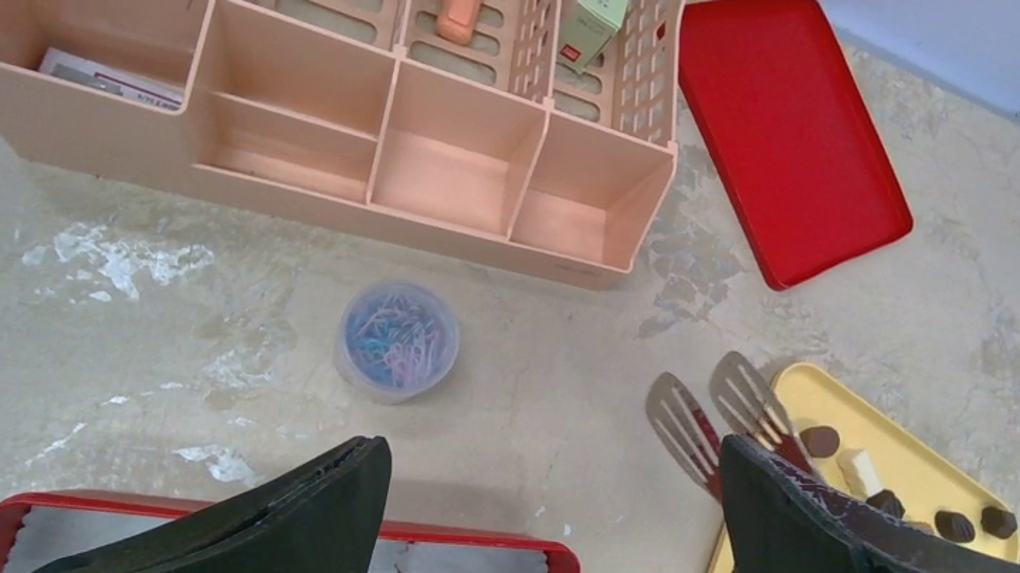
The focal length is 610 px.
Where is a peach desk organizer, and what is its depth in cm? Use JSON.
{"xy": [505, 170], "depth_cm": 37.8}
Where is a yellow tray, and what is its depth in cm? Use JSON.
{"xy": [931, 485], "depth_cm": 52.8}
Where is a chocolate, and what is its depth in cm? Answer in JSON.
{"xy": [952, 524], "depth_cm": 51.2}
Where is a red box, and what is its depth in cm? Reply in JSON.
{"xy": [100, 499], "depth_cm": 24.5}
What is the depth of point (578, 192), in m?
0.41
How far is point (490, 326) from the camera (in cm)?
38.5
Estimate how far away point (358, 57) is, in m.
0.29
